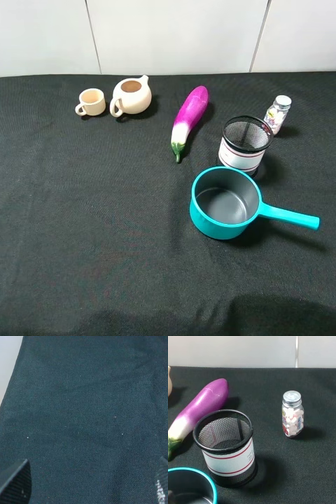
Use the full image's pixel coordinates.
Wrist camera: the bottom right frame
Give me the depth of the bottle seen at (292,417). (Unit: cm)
Around 49.3cm
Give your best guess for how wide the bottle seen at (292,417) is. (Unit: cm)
Around 3.9cm
